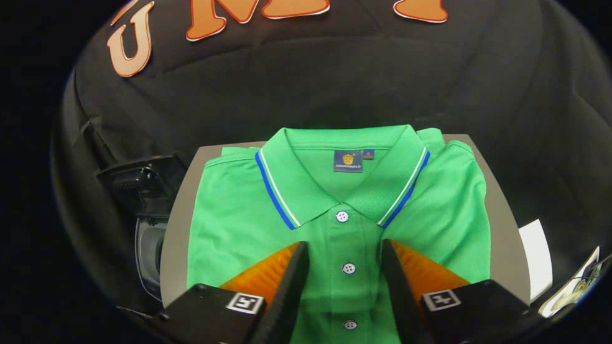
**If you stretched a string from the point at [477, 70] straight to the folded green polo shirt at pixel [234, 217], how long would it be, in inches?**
31.7 inches

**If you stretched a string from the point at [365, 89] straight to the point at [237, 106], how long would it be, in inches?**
15.8 inches

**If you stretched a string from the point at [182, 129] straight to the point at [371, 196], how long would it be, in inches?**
29.4 inches

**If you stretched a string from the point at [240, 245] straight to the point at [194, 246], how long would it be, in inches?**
2.2 inches

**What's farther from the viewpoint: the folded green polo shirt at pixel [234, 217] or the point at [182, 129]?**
the point at [182, 129]

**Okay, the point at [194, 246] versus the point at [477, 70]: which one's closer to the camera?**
the point at [194, 246]

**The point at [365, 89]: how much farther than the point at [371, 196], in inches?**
14.5 inches

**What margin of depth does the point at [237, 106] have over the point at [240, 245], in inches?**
16.4 inches

